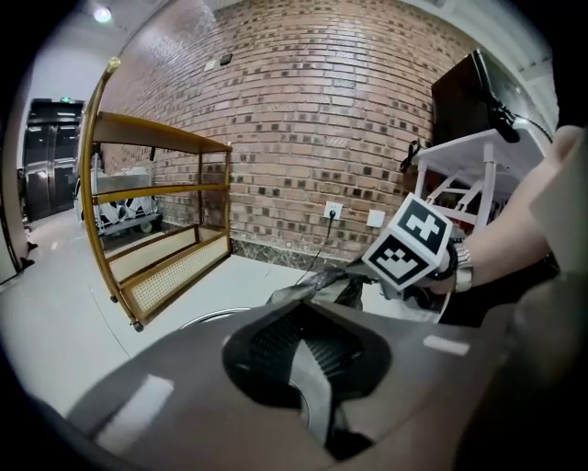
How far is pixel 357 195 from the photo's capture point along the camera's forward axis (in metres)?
0.691

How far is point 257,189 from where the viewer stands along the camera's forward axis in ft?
2.545

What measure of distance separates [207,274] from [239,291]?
0.759 feet

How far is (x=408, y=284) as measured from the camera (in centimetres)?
12.8

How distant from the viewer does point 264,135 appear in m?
0.676

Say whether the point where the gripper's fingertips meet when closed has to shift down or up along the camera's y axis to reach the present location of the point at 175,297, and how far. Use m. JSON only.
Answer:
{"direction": "down", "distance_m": 0.235}

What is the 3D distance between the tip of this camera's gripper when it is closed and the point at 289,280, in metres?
0.676

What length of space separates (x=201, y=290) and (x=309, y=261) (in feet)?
1.978

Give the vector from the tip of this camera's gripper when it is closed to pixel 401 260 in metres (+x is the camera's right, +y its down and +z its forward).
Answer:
(0.102, -0.024, 0.016)

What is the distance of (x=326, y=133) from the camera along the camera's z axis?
0.624m

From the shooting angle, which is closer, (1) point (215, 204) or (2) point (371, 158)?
(2) point (371, 158)

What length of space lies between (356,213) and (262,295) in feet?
2.099

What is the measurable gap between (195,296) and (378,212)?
1005 mm

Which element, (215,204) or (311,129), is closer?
(311,129)

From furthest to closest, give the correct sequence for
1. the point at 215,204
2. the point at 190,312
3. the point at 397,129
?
the point at 215,204 → the point at 397,129 → the point at 190,312

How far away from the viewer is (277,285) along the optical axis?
2.269 ft

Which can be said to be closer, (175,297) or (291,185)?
(175,297)

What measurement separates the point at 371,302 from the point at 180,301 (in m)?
0.880

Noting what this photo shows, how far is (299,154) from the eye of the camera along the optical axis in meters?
0.679

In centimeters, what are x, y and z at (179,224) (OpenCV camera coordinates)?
(-99.4, -6.7, 96.5)

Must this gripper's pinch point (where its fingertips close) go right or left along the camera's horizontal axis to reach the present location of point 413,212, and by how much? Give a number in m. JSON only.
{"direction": "right", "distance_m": 0.115}

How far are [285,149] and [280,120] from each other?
0.559 ft

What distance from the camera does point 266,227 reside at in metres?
0.835

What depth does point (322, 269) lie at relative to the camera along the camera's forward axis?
83.4 centimetres

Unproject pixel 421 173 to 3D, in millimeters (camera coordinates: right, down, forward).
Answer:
(568, -273, 484)

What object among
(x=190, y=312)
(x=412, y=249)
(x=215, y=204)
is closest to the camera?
(x=412, y=249)

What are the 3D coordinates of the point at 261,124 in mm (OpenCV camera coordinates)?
(-205, -613, 658)
